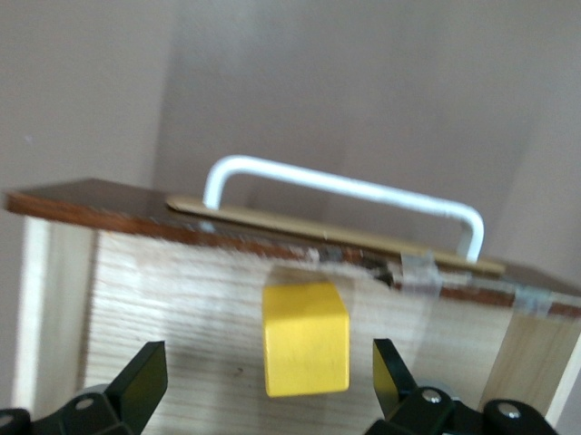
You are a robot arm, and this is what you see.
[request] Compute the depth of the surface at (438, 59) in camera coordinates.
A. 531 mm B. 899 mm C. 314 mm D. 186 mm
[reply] C
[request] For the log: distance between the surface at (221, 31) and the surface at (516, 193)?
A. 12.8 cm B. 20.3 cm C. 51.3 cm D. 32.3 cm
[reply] D
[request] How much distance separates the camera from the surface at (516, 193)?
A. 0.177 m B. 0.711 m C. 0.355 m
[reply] C
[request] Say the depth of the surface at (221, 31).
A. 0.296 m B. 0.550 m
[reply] A
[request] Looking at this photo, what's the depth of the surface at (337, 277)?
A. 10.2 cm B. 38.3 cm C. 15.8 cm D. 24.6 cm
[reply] D
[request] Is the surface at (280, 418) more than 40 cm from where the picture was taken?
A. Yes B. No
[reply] B
